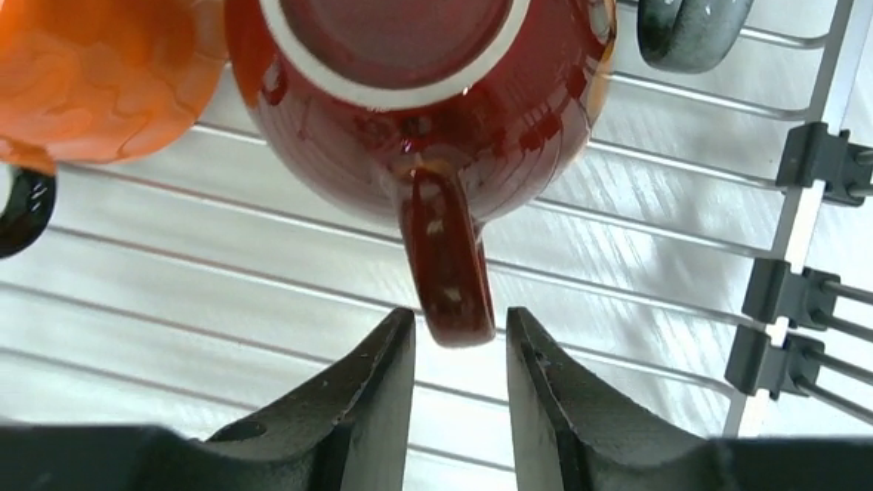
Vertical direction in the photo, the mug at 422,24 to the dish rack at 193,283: down.
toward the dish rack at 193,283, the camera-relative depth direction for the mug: farther
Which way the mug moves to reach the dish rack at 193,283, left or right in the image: left.
